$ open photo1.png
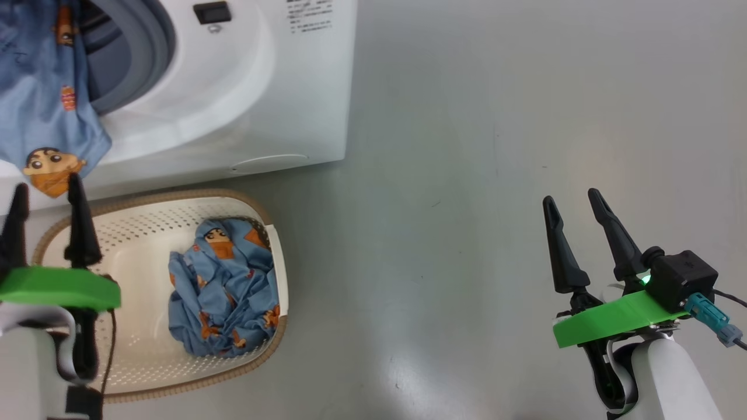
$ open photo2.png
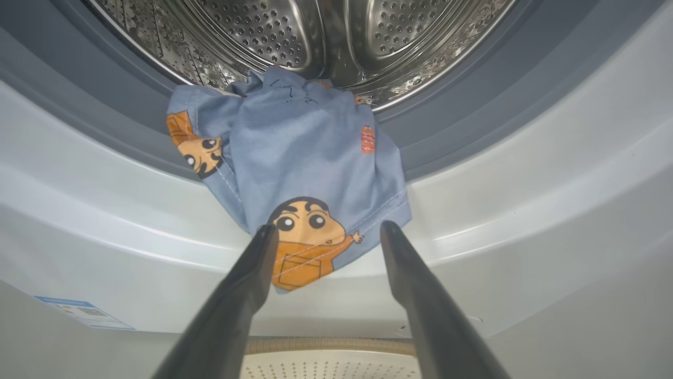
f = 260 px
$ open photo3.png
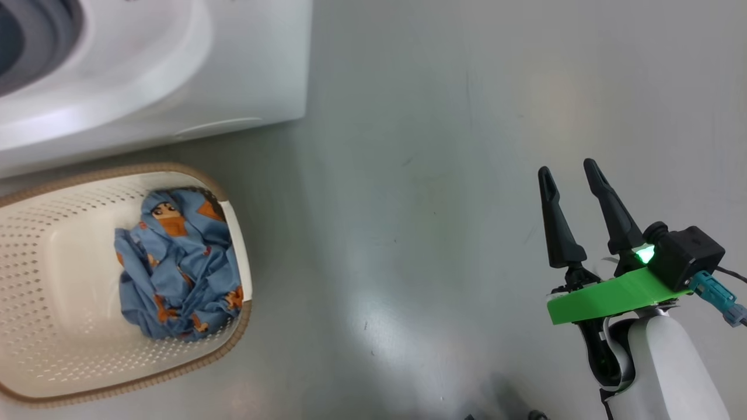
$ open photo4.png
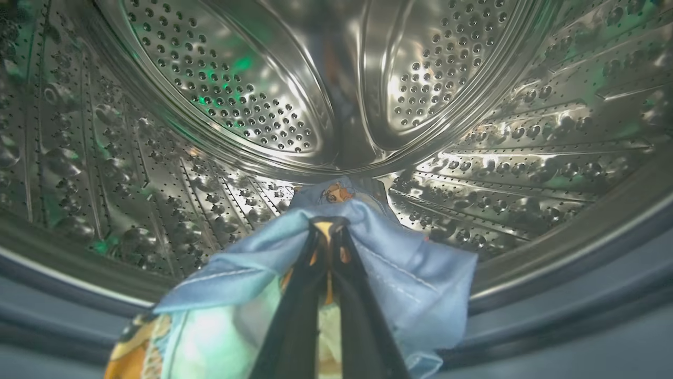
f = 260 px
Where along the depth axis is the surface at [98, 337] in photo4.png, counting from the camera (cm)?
11.4 cm.

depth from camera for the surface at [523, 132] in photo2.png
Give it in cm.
13.2 cm.

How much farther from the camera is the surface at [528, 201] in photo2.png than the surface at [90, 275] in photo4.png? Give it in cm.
3.3 cm.

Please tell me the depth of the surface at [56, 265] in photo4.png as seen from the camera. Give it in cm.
12.0 cm.

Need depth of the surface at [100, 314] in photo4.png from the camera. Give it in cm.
12.2 cm.

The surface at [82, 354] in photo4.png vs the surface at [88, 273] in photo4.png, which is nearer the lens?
The surface at [82, 354] in photo4.png.

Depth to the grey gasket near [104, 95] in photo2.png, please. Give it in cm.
12.7 cm.

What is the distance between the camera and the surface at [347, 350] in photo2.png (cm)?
25.6 cm.

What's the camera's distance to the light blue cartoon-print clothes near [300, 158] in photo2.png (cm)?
14.2 cm.

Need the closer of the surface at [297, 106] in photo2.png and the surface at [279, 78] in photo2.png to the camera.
The surface at [297, 106] in photo2.png.

